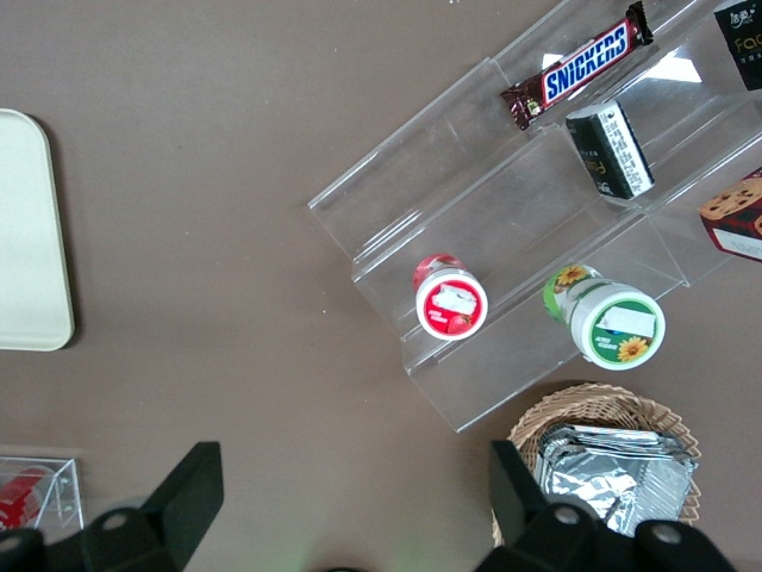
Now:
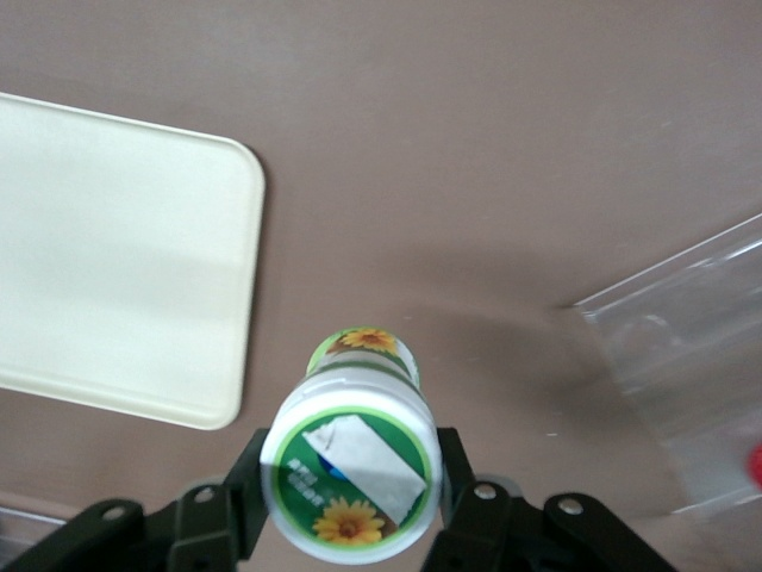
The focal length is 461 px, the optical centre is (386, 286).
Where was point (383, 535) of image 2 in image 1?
moved
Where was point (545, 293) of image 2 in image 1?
[285, 196]
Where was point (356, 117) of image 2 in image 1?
[106, 80]
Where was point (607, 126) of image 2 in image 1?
[293, 58]
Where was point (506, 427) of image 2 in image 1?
[287, 311]
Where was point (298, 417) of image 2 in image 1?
moved
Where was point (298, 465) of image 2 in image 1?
moved
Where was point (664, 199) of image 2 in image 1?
[352, 107]
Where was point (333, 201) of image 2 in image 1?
[106, 149]
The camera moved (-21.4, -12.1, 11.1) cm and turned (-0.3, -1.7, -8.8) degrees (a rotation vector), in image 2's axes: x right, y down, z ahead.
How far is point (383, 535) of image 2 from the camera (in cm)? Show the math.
Same point in image 1: it moved, so can't triangulate
Depth ≈ 13.3 cm
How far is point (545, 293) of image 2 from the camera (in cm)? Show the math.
Same point in image 1: (285, 196)
Lens distortion: small
With the camera's turn undone = (285, 196) rotated by (0.3, 1.7, 8.8) degrees = (314, 181)
Parallax in x = 314 − 545 = -231 px
Pixels from centre = 314 − 386 = -72 px
Depth = (focal length × move right − pixels from centre × move ahead) ÷ parallax = (461 × (-21.4) − (-72) × 11.1) ÷ (-231) = (-9865.4 − (-799.2)) ÷ (-231) = -9066.2 ÷ (-231) = 39.2 cm
